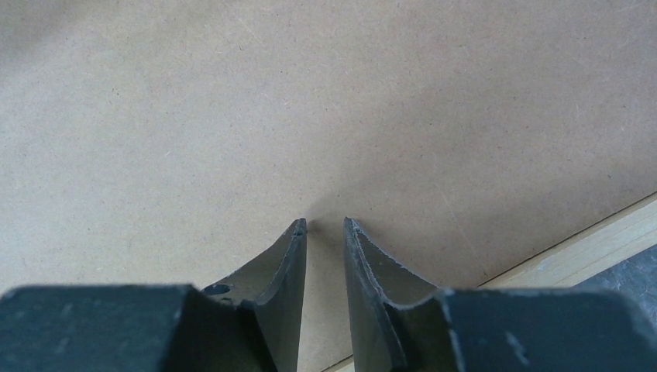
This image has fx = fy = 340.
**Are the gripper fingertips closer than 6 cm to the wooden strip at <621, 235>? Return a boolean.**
False

